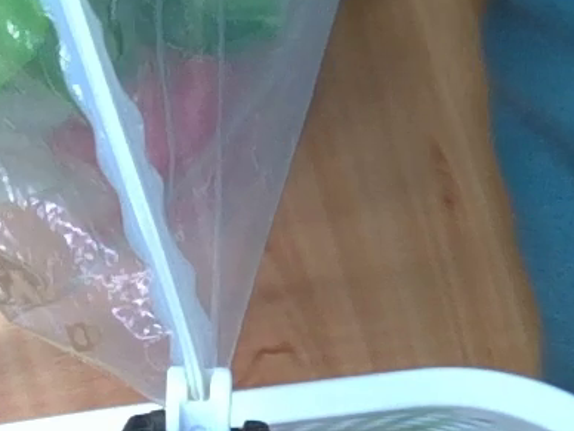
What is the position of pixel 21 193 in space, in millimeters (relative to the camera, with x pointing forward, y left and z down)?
(162, 46, -4)

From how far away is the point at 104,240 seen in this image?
15.7 centimetres

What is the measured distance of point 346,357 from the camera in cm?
32.4

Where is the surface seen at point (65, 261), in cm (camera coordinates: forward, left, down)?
(16.1, 3.8, 0.8)

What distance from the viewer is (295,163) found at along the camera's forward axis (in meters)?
0.332

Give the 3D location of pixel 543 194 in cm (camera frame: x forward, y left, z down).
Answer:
(26.8, -6.8, -0.5)

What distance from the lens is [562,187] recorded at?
26.1 cm

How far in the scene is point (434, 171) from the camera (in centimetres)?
33.5

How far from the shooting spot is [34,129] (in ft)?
0.526

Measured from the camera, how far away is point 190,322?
5.74 inches

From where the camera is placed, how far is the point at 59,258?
0.161 m

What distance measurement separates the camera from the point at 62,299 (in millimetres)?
163
